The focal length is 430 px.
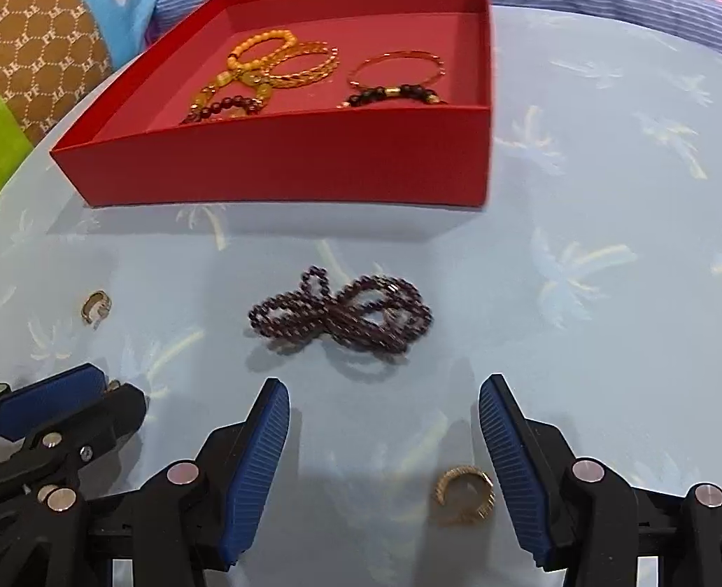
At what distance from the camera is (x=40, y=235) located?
235 millimetres

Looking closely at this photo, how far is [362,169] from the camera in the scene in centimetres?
17.0

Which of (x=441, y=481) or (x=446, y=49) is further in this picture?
(x=446, y=49)

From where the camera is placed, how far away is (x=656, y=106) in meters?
0.200

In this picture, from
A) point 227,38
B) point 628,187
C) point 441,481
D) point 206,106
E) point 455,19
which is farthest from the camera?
point 227,38

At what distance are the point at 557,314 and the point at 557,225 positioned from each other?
43 mm

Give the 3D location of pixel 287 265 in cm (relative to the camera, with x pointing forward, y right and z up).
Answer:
(17.9, -3.0, 1.1)

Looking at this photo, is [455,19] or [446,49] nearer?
[446,49]

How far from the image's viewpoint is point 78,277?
203 millimetres

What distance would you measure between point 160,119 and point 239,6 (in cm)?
14.9

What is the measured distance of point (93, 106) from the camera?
0.221m

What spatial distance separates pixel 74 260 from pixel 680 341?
0.298 meters

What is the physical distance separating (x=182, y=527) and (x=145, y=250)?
0.170 metres

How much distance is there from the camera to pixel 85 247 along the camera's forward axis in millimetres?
216

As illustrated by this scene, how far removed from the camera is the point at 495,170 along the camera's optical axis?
18.8 centimetres

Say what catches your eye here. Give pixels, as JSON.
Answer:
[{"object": "bead strand", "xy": [343, 315]}]

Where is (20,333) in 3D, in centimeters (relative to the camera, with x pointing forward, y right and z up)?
(19.0, -19.4, -2.4)

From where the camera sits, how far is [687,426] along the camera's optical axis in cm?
11.2
